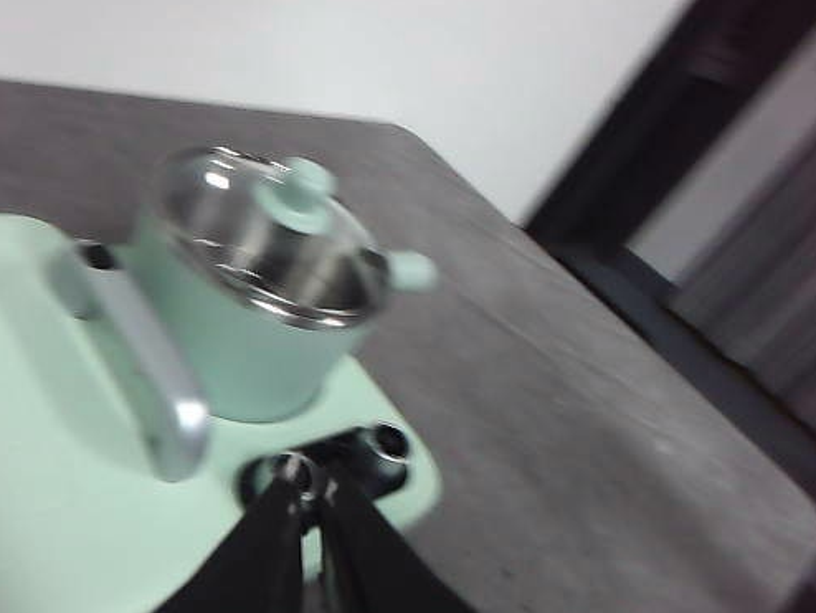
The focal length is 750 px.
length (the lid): 6 in
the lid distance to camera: 18 in
